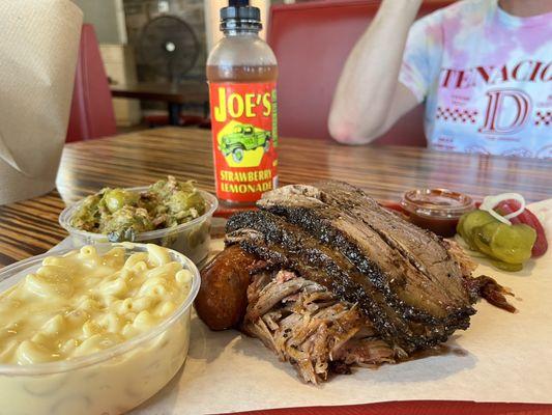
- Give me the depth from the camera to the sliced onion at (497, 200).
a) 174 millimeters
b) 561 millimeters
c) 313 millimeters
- b
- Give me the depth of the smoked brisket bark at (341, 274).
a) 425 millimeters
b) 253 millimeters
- a
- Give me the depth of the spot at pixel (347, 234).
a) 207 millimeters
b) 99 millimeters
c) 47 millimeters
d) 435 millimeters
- d
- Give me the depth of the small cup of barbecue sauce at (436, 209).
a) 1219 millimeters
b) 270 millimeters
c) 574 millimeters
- c
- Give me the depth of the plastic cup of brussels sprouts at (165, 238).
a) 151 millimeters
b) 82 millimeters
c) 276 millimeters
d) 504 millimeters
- d
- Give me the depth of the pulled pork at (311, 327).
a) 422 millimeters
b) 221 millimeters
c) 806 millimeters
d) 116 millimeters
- a
